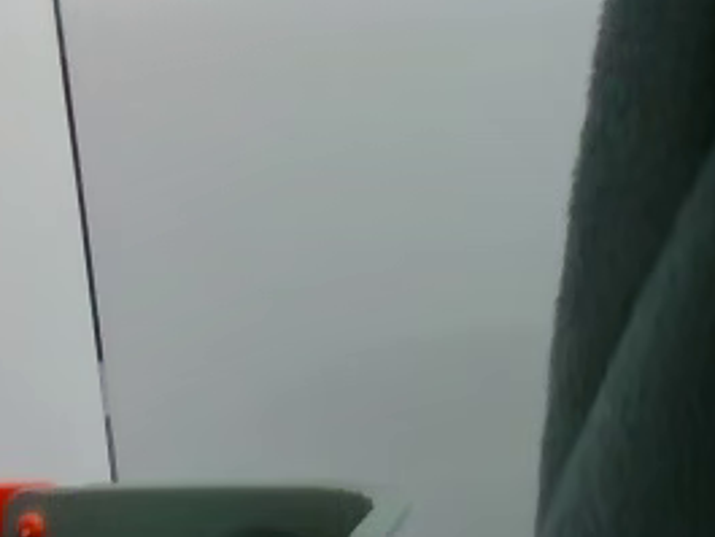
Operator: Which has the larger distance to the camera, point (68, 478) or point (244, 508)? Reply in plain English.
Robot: Point (68, 478) is more distant.
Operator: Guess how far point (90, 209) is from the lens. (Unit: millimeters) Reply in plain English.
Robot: Depth: 805mm.
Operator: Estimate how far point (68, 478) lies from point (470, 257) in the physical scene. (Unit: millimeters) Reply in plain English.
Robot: Estimated: 216mm.
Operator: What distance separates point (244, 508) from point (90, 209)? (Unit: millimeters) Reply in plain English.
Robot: roughly 376mm
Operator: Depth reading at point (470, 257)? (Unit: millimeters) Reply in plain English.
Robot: It's about 772mm away.
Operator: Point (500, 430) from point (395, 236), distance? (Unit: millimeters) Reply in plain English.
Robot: The distance is about 105mm.
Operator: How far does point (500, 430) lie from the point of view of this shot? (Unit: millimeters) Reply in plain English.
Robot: It's about 776mm away.
